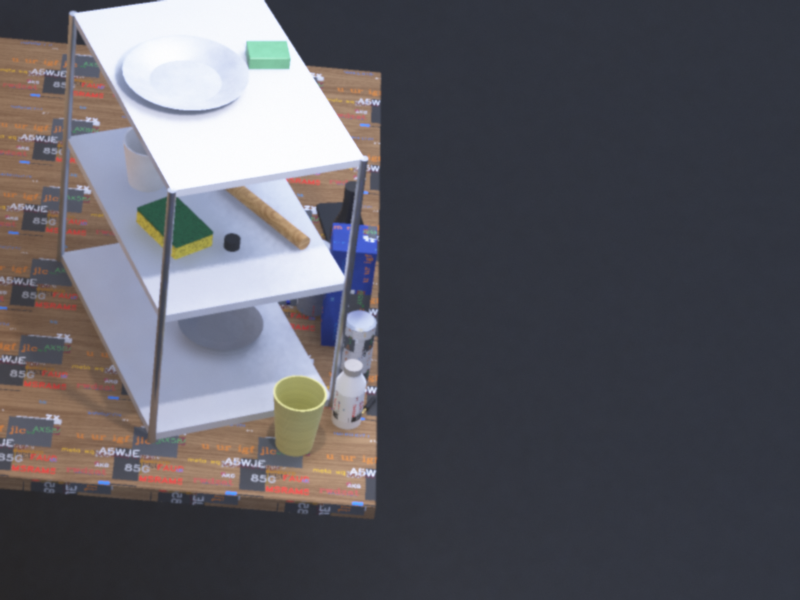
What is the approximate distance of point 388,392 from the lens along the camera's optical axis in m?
6.434

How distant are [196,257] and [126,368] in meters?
0.269

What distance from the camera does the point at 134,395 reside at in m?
5.088

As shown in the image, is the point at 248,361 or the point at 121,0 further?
the point at 121,0

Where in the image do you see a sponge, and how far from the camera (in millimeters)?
[184, 227], 4989 millimeters

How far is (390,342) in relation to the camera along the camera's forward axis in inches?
258.14

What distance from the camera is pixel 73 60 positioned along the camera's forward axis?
5.081 m

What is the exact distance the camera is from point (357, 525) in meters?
6.121

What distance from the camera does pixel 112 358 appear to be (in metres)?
5.161

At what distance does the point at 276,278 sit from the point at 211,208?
19.9cm

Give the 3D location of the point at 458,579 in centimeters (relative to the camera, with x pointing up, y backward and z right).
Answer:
(-54.2, -603.7, 11.3)

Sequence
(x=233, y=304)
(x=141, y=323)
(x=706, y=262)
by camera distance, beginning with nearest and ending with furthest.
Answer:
(x=233, y=304) < (x=141, y=323) < (x=706, y=262)

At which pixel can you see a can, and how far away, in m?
(359, 340), 5.108 m

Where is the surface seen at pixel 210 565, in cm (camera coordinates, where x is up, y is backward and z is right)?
(-51.1, -599.1, -36.5)

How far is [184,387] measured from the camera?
16.788 ft

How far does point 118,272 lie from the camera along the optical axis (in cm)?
532.4

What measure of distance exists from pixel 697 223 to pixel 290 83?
221.5 centimetres

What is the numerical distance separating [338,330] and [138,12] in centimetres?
60.9
